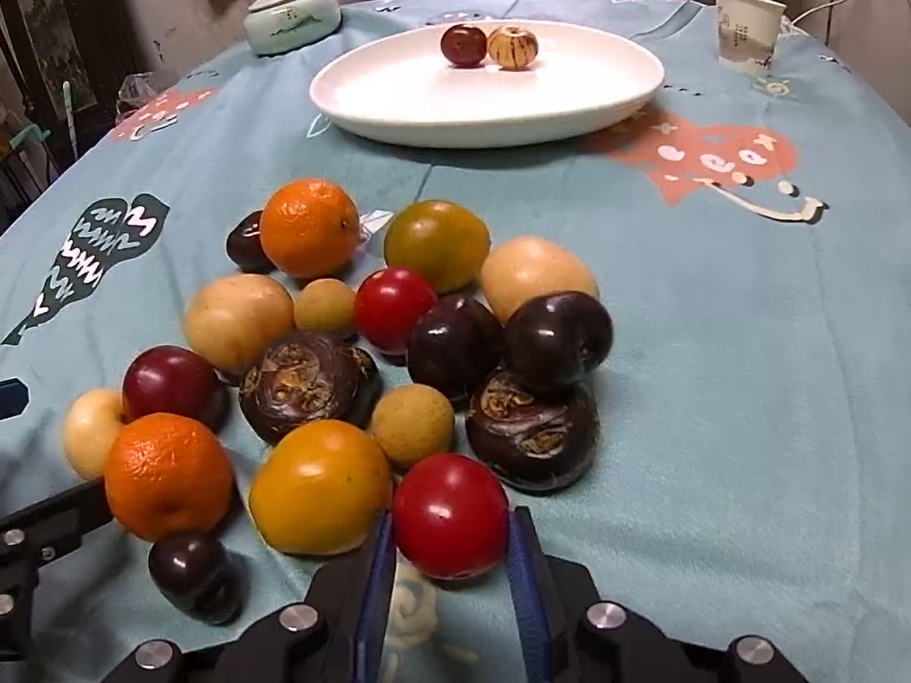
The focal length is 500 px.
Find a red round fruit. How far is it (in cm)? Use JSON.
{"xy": [166, 377], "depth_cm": 15.7}
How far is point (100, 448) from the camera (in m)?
0.152
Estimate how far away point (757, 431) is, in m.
0.146
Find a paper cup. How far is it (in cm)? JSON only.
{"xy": [745, 20], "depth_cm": 29.3}
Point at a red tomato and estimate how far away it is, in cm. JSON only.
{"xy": [449, 505], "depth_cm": 11.4}
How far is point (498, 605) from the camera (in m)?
0.130
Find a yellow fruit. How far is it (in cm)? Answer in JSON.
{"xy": [323, 483], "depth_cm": 12.6}
